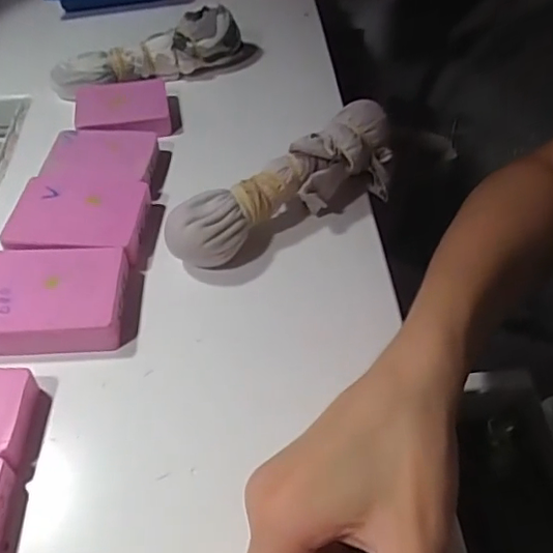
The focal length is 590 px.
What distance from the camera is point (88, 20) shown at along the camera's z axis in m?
0.56

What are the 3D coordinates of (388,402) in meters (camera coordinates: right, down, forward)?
(0.040, 0.045, 0.213)

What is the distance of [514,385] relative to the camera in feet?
1.15

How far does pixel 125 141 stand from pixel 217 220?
12.2 centimetres

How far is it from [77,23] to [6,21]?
7.1cm

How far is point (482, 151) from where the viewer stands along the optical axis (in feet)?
3.30

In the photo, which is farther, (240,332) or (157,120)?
(157,120)

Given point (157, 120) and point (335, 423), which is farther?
point (157, 120)

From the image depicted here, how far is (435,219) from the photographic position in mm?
1017

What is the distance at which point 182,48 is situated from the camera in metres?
0.46

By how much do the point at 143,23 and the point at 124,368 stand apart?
0.40m

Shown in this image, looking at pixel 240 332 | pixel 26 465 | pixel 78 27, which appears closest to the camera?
pixel 26 465

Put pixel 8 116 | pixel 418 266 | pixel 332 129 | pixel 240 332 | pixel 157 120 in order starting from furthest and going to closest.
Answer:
pixel 418 266
pixel 8 116
pixel 157 120
pixel 332 129
pixel 240 332

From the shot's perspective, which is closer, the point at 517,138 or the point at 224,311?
the point at 224,311

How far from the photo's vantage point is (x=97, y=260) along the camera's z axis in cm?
33.3

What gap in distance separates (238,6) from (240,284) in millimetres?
336

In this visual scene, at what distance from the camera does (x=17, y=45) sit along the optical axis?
573 millimetres

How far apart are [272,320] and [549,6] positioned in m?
0.80

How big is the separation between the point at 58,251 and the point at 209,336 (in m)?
0.10

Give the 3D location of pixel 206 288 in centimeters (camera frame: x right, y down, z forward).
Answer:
(-4.1, 0.7, 34.1)

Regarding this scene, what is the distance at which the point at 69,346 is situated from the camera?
1.020ft

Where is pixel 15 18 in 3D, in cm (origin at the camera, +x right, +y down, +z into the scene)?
(-25.5, -25.2, 56.1)

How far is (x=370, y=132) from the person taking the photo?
0.37 m
